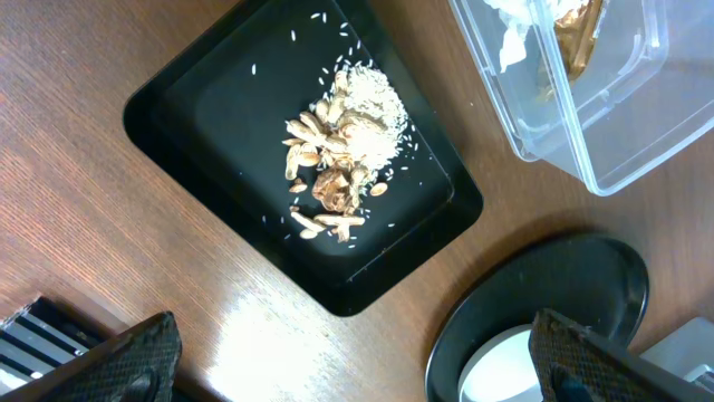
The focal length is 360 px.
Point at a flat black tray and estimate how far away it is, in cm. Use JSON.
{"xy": [201, 123], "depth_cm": 28.3}
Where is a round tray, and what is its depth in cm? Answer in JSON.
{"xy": [558, 292], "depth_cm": 49.7}
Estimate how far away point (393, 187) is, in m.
0.353
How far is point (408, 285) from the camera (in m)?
0.417
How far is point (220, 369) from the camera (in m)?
0.389
